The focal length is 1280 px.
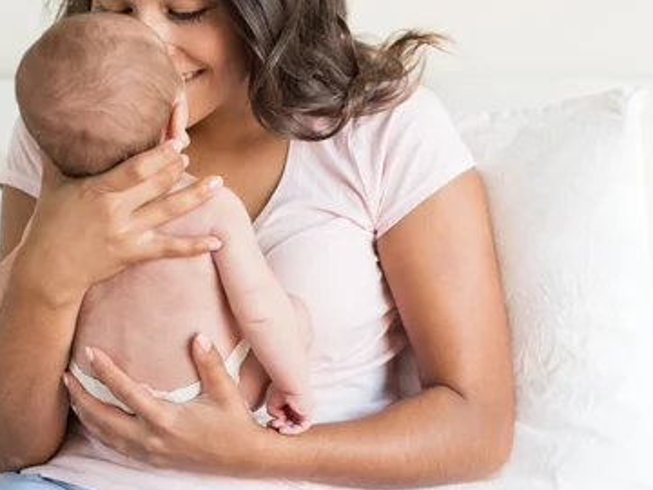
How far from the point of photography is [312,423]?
1314mm

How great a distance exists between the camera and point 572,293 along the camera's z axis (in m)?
1.47

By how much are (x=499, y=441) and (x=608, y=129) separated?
15.9 inches

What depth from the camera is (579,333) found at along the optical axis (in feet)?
4.80

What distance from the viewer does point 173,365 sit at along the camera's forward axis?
4.00ft

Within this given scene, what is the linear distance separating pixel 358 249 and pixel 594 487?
0.39 m

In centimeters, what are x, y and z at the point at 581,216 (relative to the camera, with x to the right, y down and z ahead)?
(30, -3, 149)

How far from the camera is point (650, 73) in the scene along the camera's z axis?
1.80m

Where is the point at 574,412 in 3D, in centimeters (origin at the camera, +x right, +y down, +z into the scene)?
(28, 19, 145)

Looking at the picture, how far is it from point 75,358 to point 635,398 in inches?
25.3

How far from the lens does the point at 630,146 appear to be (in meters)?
1.53

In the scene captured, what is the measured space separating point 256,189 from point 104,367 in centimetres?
30

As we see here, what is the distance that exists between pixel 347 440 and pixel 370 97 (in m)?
0.38

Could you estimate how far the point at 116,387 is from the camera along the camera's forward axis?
120 cm

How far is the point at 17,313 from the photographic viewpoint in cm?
127

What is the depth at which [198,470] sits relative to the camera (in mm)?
1253

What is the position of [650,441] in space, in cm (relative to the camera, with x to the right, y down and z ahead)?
(37, 23, 147)

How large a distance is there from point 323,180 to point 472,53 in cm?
57

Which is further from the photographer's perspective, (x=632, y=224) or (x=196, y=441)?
(x=632, y=224)
